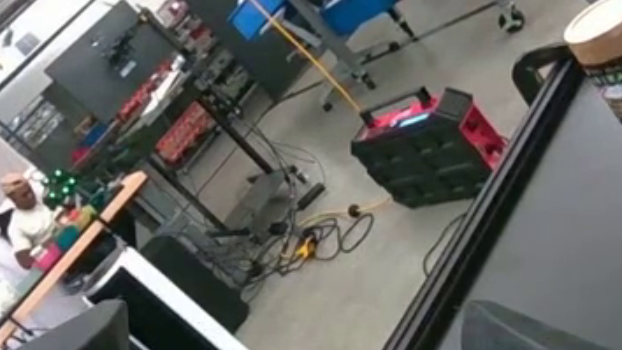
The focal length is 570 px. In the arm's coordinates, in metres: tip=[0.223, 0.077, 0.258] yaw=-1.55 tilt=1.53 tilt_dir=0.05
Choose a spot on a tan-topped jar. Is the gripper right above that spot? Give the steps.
Tan-topped jar: at (621, 43)
Where the gripper would land: below the picture
Offset right in the picture ~ 0.215 m
Offset up in the picture ~ 0.339 m
Picture right, in the arm's axes = (cos(yaw), sin(yaw)) = (cos(-1.55), sin(-1.55)) = (0.021, -1.000)
Picture up, in the arm's axes = (-sin(yaw), cos(yaw)) = (1.000, 0.021)
Move = offset right * picture right + offset up * picture up = 0.215 * (0.021, -1.000) + 0.339 * (1.000, 0.021) = (0.344, -0.208) m
Target = tip + move = (0.223, 0.077) + (0.344, -0.208) = (0.567, -0.131) m
Distance to move = sqrt(0.344**2 + (-0.208)**2) = 0.402 m
Lined up (within 0.02 m)? 0.402 >= 0.02, so no
